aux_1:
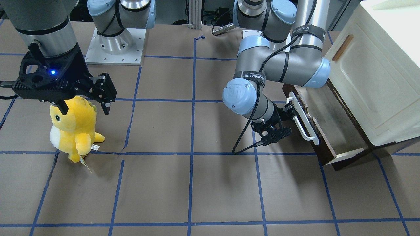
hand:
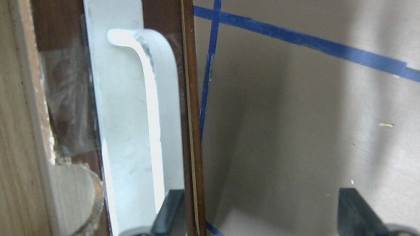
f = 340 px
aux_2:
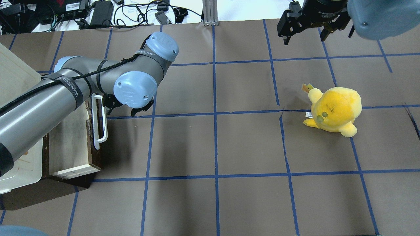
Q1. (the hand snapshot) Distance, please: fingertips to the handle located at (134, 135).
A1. 69 mm

